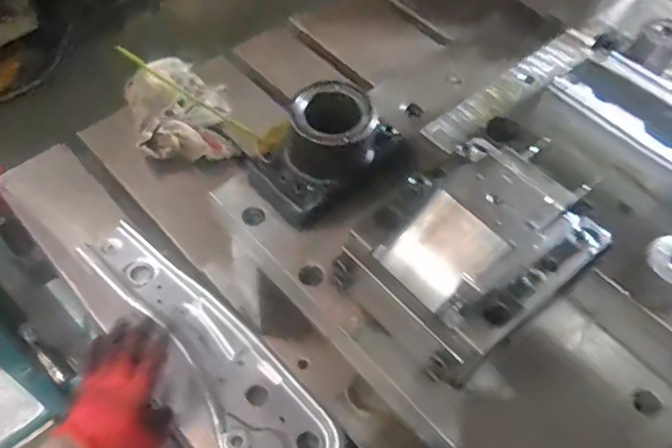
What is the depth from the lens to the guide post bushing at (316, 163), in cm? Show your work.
Edge pixels: (261, 195), (372, 102)
Physical size parallel to the image plane: about 12.4 cm
Apparent size = sqrt((372 - 261)^2 + (195 - 102)^2) = 145 px
Focal length: about 580 px
Distance = focal length * physical size / apparent size = 580 * 12.4 / 145 = 49.6 cm
